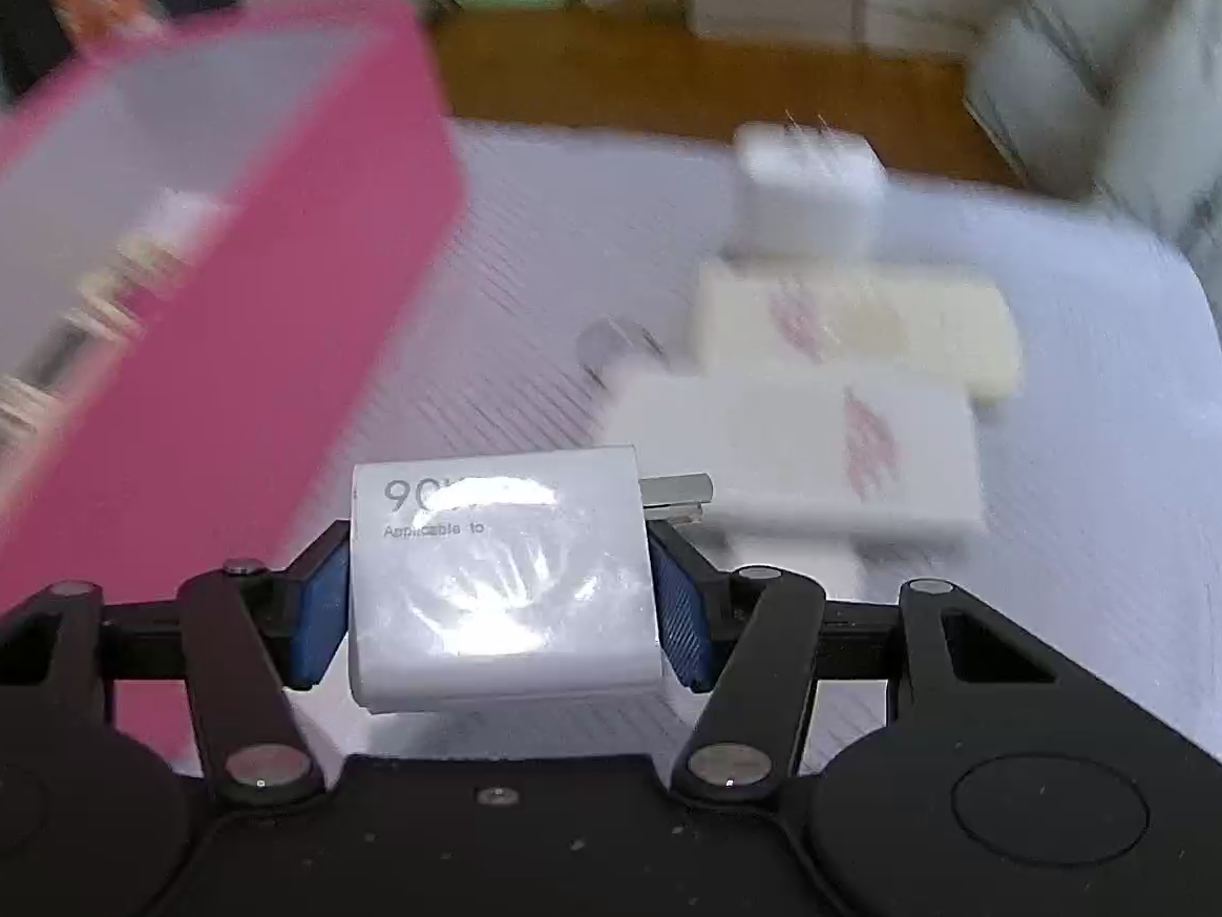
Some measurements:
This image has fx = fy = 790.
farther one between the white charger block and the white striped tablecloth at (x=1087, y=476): white striped tablecloth
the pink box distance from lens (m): 0.243
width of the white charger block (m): 0.049
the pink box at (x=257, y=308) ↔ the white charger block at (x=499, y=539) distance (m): 0.148
